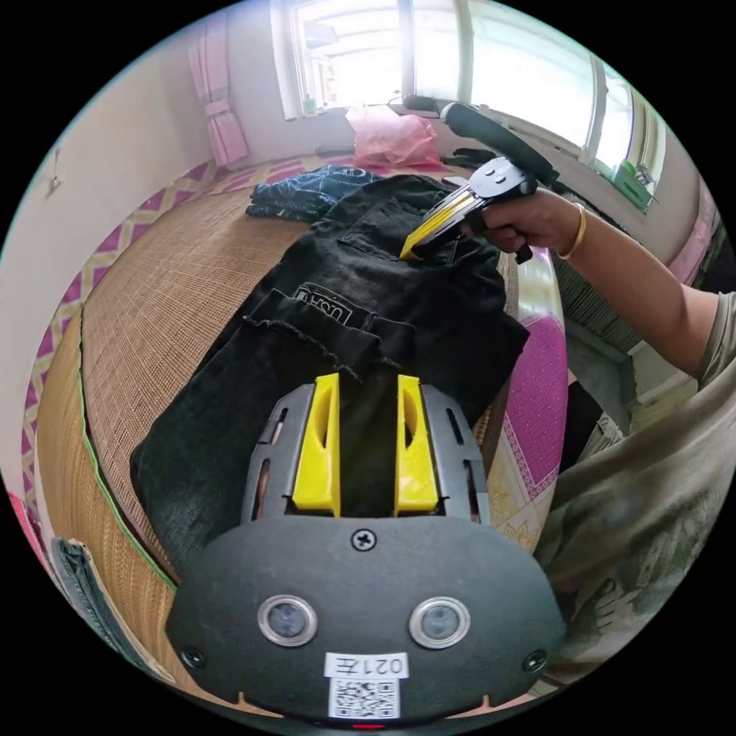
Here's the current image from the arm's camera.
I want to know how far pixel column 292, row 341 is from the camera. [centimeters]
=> 25
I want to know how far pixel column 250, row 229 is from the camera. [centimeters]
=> 51
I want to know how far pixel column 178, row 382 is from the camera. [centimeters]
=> 30
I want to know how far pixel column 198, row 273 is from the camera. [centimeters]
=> 44
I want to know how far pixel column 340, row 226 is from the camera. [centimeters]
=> 39
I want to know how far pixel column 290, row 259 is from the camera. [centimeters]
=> 33
